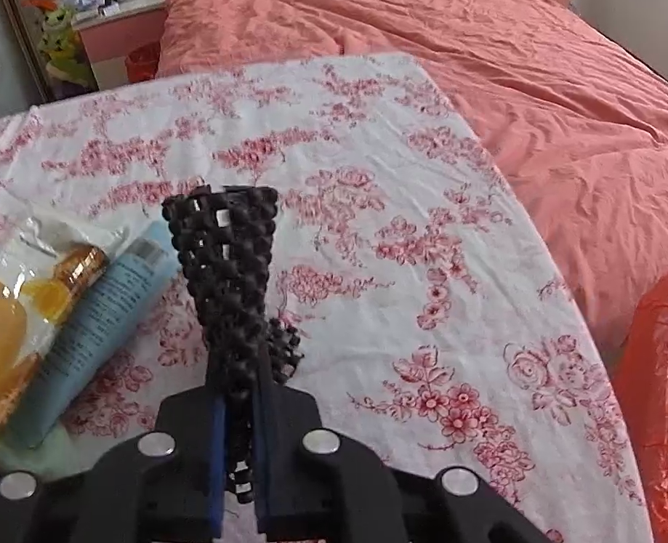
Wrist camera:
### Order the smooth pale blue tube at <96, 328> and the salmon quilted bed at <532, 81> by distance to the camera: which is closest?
smooth pale blue tube

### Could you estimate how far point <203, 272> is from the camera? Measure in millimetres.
109

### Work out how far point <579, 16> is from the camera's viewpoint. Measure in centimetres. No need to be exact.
228

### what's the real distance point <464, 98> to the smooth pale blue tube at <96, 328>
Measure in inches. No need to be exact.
32

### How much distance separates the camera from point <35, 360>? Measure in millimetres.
116

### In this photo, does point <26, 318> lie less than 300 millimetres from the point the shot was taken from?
yes

